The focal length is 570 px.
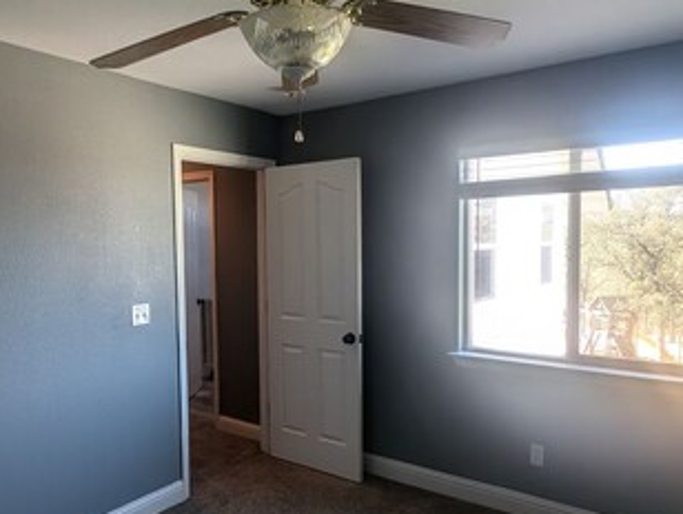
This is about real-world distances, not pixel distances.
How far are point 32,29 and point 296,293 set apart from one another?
7.08ft

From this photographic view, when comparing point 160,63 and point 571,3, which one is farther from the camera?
point 160,63

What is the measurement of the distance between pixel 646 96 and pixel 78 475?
332 centimetres

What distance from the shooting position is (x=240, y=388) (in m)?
4.55

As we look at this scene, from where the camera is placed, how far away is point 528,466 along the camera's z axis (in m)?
3.16

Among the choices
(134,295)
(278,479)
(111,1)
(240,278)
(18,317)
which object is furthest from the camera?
(240,278)

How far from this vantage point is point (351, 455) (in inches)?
144

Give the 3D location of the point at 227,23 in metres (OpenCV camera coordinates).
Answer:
(-0.30, -0.61, 1.50)

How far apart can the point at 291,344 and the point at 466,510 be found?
151 centimetres

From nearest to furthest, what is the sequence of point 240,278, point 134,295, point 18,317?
point 18,317 < point 134,295 < point 240,278

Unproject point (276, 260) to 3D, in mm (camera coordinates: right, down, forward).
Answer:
(-468, 31, 3968)

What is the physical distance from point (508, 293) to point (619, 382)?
732 mm

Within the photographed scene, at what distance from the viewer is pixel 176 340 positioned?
11.0ft

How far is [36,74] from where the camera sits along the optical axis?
104 inches

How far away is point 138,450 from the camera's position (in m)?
3.12

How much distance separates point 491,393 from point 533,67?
179 cm

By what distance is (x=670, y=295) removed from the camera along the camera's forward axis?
2.79 m

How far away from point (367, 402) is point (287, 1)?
113 inches

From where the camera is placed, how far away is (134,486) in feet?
10.1

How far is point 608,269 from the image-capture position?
9.69 feet

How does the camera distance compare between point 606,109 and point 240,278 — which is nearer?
point 606,109

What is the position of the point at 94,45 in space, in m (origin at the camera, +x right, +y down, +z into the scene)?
(-1.12, -0.95, 2.57)

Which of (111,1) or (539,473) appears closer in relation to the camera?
(111,1)
